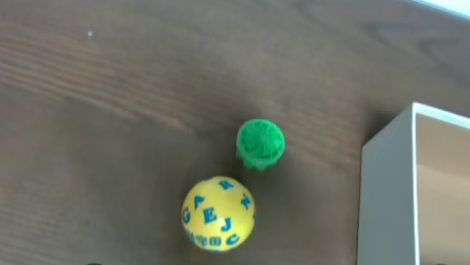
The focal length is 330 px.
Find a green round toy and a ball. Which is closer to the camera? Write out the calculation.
Green round toy: pixel (261, 138), depth ≈ 35.0 cm
Ball: pixel (220, 204), depth ≈ 27.2 cm
Depths: 27.2 < 35.0
Answer: ball
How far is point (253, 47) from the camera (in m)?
0.430
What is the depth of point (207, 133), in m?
0.366
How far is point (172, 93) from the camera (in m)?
0.375
